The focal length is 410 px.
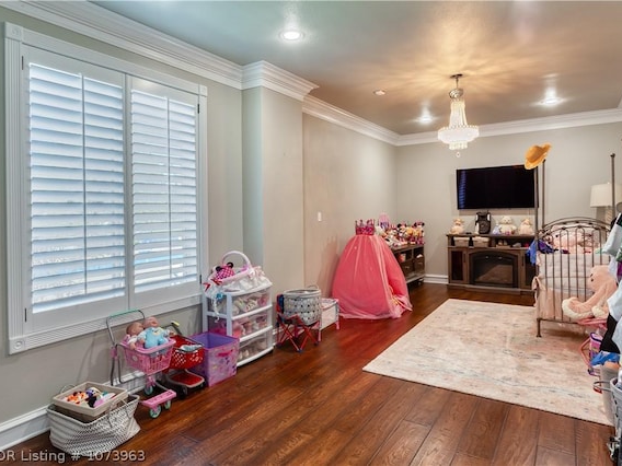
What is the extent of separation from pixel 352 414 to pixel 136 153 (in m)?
2.27

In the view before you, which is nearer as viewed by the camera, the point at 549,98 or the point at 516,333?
the point at 516,333

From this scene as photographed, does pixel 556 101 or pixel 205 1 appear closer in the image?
pixel 205 1

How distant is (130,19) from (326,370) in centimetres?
293

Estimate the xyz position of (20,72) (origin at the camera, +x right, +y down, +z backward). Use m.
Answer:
(-1.60, -0.88, -2.21)

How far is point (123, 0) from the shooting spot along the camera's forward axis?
246cm

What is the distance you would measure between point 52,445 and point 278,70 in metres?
3.25

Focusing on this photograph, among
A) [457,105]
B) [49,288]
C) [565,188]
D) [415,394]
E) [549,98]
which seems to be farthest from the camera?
[565,188]

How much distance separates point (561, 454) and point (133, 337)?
100 inches

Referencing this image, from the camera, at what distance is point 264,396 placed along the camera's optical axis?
282 cm

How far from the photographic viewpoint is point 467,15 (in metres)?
2.75

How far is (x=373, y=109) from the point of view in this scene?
5280 millimetres

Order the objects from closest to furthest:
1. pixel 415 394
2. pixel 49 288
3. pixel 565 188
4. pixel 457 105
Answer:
pixel 49 288
pixel 415 394
pixel 457 105
pixel 565 188

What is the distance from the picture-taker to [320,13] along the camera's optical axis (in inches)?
105

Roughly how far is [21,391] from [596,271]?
4288mm

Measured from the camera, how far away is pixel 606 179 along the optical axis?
5787mm

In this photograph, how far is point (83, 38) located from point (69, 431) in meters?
2.33

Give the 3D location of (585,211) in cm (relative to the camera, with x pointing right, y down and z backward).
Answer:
(392, -30, -593)

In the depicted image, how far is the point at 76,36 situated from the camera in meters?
2.51

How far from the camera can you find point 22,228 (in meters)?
2.22

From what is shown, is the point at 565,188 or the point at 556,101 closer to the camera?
the point at 556,101

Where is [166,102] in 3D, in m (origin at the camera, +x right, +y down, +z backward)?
(-1.09, -0.99, -3.06)

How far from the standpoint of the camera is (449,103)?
4996mm
